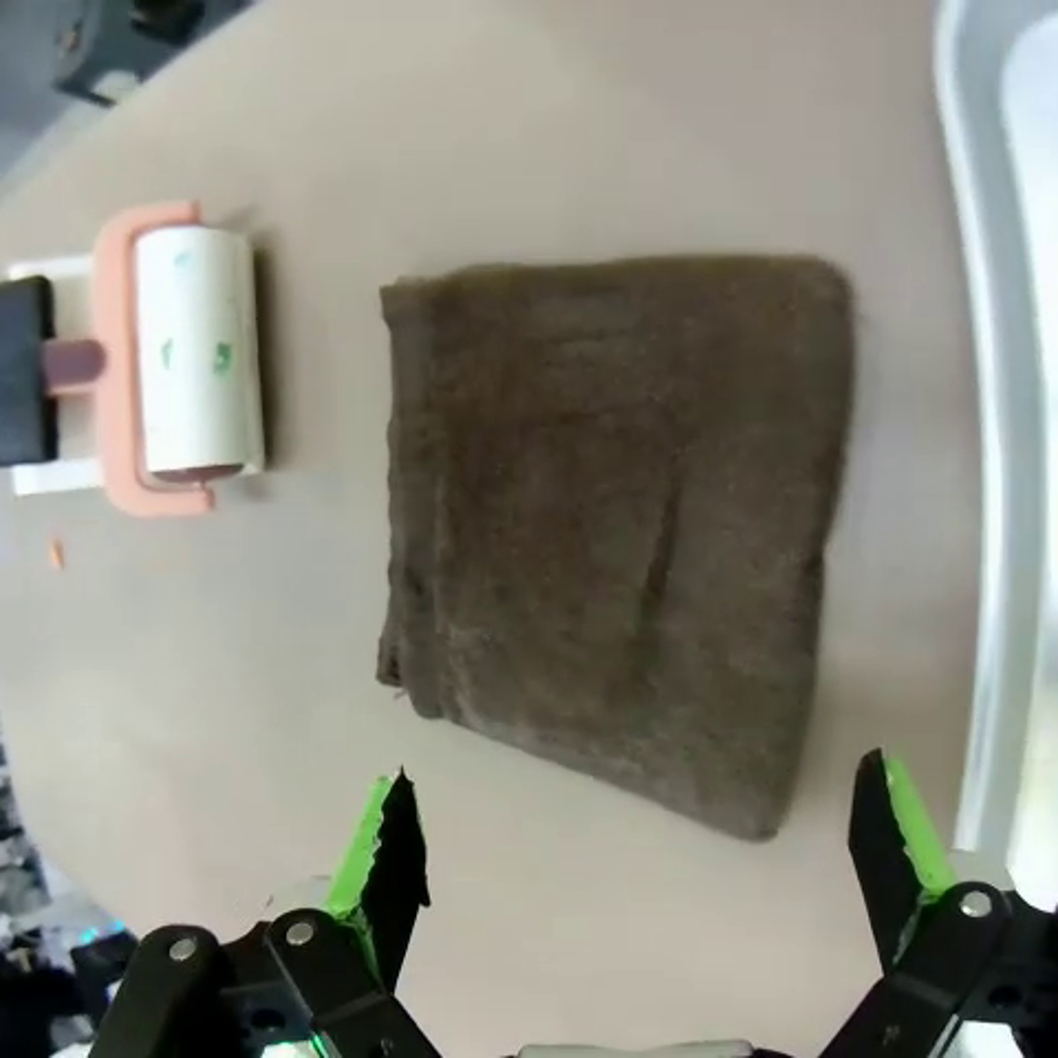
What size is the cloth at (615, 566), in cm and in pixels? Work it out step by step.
Real size ≈ 16.3 cm
Opposite edges: (614, 780), (617, 262)
Apparent size = √((617 − 614)² + (780 − 262)²) = 518 px
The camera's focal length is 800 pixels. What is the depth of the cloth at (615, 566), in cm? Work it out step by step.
Distance = focal length × real size ÷ apparent size = 800 × 16.3 ÷ 518 = 25.2 cm
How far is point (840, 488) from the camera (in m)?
0.20
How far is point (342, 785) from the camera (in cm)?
34.4
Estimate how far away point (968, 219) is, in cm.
15.1
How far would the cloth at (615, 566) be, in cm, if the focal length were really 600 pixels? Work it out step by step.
Distance = focal length × real size ÷ apparent size = 600 × 16.3 ÷ 518 = 18.9 cm
